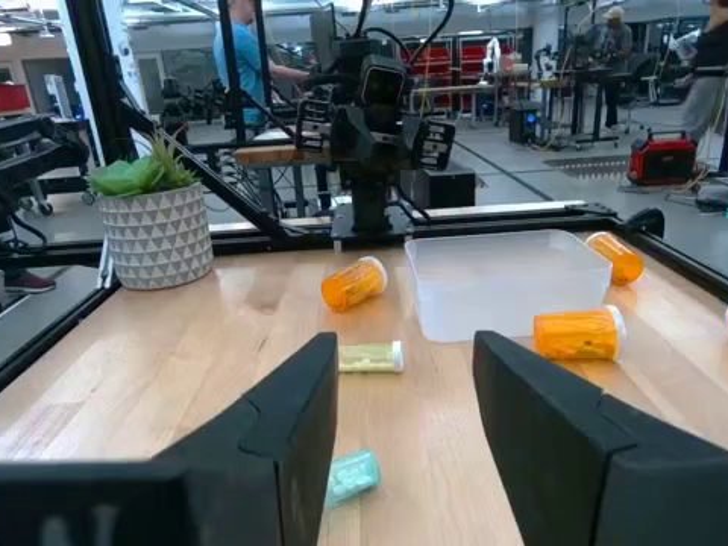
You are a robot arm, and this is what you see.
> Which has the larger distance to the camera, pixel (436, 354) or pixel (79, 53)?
pixel (79, 53)
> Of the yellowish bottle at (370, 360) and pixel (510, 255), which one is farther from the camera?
pixel (510, 255)
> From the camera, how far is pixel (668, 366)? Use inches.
about 15.5 inches
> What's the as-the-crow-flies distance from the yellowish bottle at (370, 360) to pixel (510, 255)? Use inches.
about 10.8 inches
